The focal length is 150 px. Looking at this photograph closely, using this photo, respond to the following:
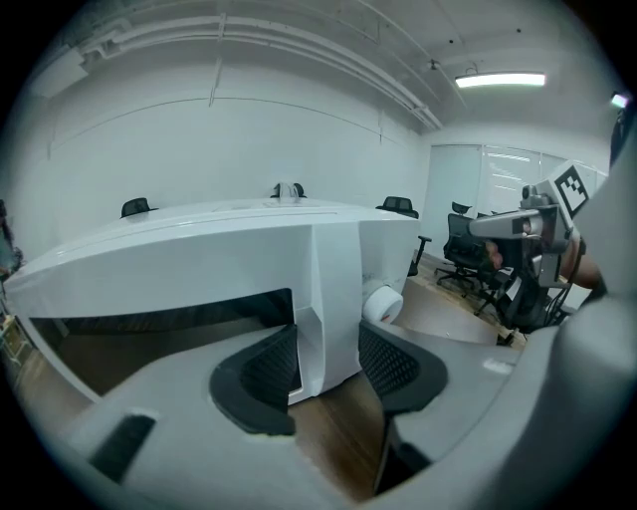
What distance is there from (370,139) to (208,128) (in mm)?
2296

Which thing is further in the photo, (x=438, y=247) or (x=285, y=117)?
(x=438, y=247)

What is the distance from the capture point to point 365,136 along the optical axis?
2029mm

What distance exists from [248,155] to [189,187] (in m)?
0.727

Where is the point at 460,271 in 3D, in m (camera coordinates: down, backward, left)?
(0.282, -1.761, -2.032)

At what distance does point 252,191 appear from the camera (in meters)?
1.580

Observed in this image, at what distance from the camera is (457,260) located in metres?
1.641

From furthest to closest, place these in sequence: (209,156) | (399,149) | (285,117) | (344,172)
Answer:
(399,149)
(344,172)
(285,117)
(209,156)

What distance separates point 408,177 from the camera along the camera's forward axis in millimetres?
2796

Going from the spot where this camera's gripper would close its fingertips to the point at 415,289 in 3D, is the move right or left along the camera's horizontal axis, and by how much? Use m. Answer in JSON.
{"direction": "right", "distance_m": 0.317}

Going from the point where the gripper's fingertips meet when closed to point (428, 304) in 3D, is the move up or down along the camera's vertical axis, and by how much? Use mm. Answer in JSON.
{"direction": "down", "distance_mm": 105}

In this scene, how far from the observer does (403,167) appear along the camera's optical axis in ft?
8.634

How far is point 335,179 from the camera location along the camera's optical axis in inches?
80.38

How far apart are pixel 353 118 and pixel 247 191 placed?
1923mm

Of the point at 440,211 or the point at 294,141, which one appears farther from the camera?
the point at 440,211

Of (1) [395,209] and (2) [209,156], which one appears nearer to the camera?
(2) [209,156]

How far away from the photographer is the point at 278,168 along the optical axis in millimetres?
1629

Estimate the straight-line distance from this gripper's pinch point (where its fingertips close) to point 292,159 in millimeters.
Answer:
1994

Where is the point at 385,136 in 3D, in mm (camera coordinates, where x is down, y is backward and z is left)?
(-2068, -2199, -1132)

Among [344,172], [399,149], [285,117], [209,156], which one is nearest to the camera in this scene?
[209,156]

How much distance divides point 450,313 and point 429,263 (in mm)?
2682

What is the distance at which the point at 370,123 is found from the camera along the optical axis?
1.983 metres

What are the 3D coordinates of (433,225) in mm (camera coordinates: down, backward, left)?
(-583, -2833, -2417)

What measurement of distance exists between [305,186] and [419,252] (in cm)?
154.8

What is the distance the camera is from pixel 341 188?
6.999 feet

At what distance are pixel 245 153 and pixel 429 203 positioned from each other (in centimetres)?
353.5

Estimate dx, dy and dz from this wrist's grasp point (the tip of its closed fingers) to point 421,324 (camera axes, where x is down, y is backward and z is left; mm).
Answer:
(130, -214, -245)
